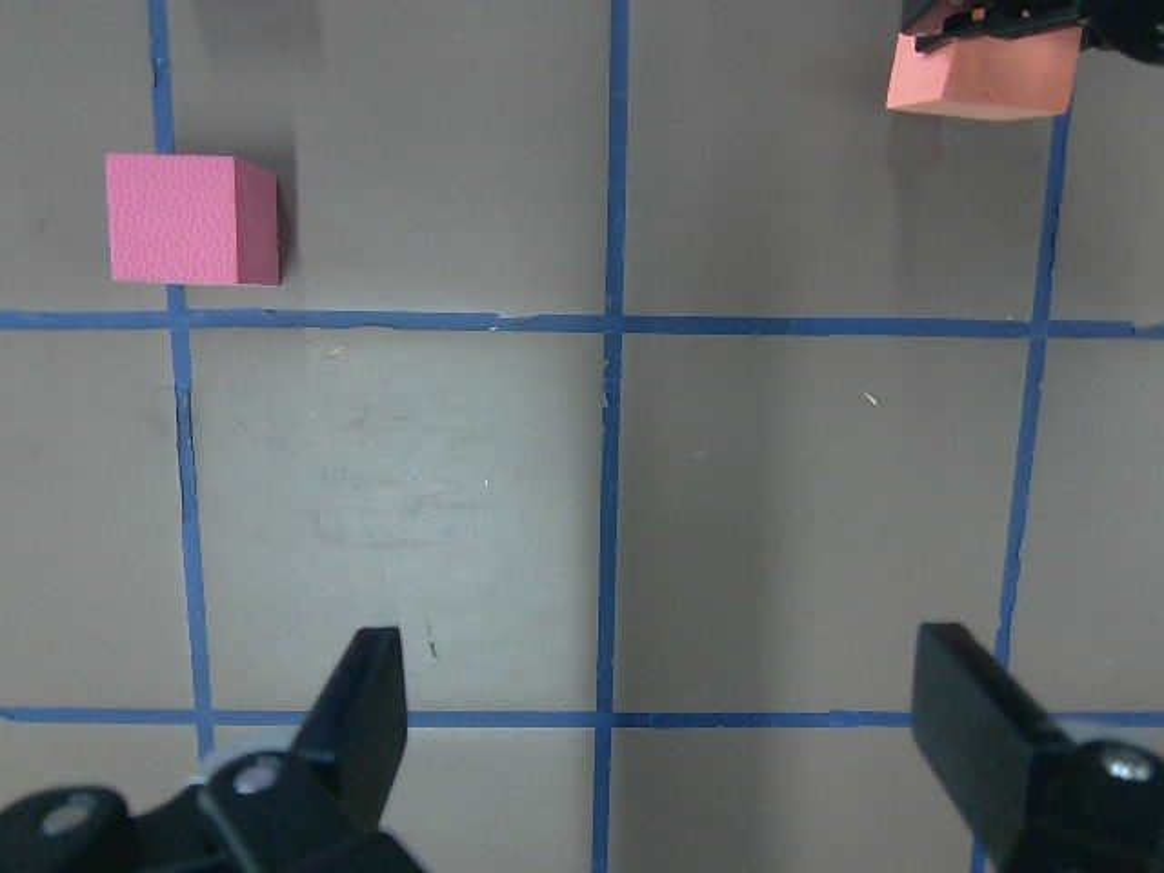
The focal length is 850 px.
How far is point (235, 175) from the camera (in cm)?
40.1
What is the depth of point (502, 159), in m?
0.455
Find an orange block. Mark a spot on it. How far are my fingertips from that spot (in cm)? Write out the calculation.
Where the fingertips would meet: pixel (658, 640), depth ≈ 15.9 cm
Orange block: pixel (988, 80), depth ≈ 39.3 cm
Ahead = object depth - fingertip depth = 39.3 - 15.9 = 23.4 cm
Right of the fingertips ≈ 17.0 cm
Down from the fingertips ≈ -20.2 cm
Straight-line distance = √(ahead² + right² + down²) = √(23.4² + 17.0² + (-20.2)²) = 35.3 cm
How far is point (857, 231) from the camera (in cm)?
46.6
